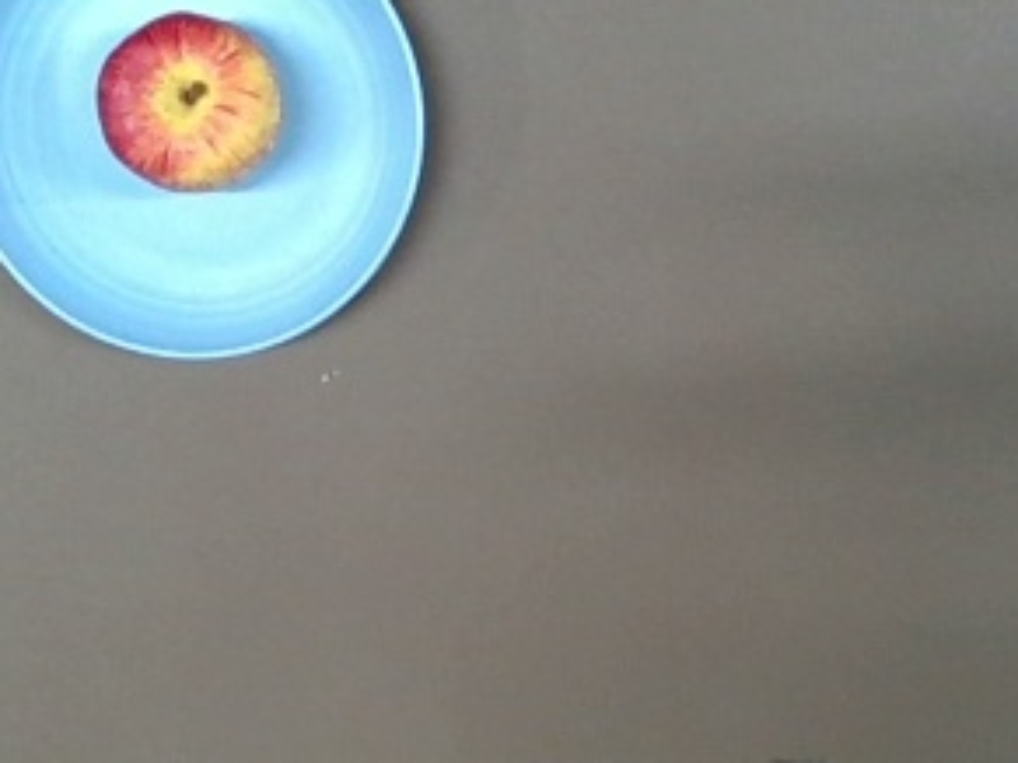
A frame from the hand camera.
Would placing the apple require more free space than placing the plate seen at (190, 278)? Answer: no
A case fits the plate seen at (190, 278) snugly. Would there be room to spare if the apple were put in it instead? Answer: yes
